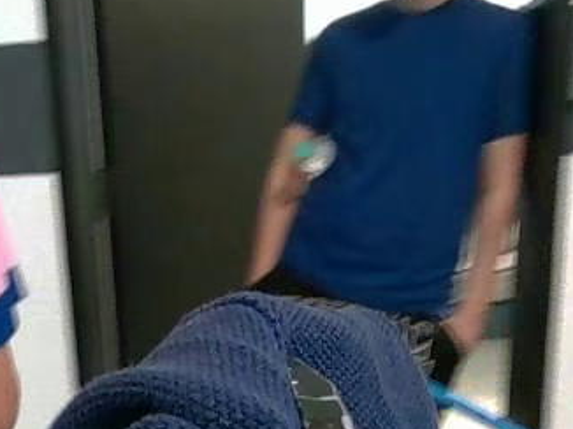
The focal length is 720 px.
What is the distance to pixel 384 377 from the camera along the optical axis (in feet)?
0.422

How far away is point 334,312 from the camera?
128 mm

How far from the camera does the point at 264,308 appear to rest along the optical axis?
117mm

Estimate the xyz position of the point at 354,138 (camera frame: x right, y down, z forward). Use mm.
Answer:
(117, -134, 1334)

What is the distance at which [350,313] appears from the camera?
5.32 inches

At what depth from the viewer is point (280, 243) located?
4.553 ft

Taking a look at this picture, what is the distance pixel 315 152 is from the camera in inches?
54.15

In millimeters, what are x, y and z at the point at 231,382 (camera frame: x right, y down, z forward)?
(-6, 20, 82)

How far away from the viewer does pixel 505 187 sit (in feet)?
4.395

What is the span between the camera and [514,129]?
133.0cm

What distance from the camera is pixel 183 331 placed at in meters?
0.108

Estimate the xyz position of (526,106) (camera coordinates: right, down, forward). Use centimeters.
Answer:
(41.3, -18.4, 133.2)
